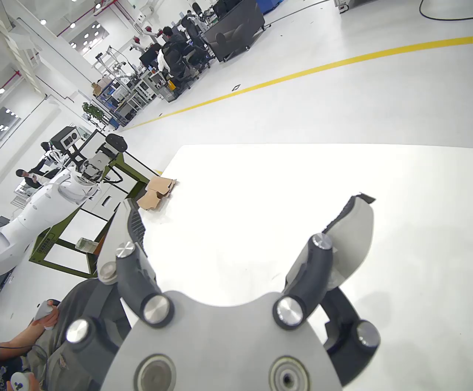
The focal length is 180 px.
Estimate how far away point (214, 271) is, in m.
0.383
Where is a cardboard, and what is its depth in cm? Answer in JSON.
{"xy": [160, 186], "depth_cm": 69.5}
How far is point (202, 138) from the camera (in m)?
2.154
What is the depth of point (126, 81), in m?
4.024
